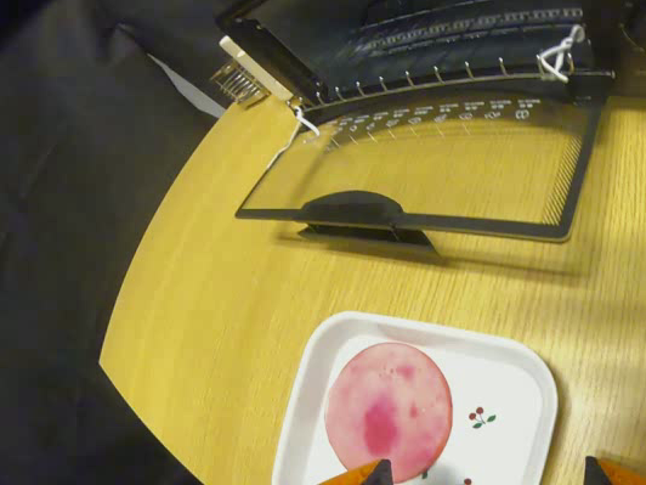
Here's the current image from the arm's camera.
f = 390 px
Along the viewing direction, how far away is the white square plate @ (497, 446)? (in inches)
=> 5.5 inches
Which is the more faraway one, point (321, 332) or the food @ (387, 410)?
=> point (321, 332)
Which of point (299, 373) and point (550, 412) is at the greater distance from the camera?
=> point (299, 373)
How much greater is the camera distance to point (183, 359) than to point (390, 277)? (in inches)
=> 5.8 inches
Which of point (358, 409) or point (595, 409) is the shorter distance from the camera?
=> point (595, 409)
